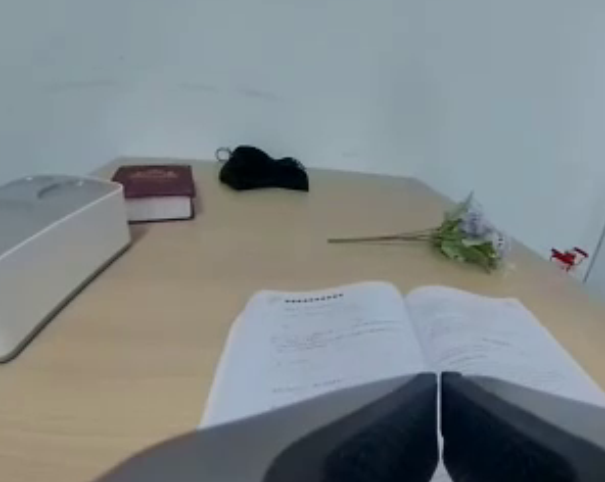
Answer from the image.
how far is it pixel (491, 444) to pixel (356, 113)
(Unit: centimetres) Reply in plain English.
The distance from pixel (491, 444) to pixel (356, 113) is 104.8 centimeters.
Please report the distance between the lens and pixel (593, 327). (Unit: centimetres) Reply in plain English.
In camera coordinates, pixel (593, 327) has a depth of 29.0 centimeters.
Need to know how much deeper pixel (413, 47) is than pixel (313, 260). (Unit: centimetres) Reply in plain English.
The extra depth of pixel (413, 47) over pixel (313, 260) is 43.5 centimeters.
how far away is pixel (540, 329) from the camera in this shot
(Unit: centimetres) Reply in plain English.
The distance between the lens and pixel (540, 329) is 29.6 centimeters.
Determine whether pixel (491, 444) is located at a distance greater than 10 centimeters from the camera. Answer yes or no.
no
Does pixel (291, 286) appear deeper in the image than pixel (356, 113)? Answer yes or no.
no
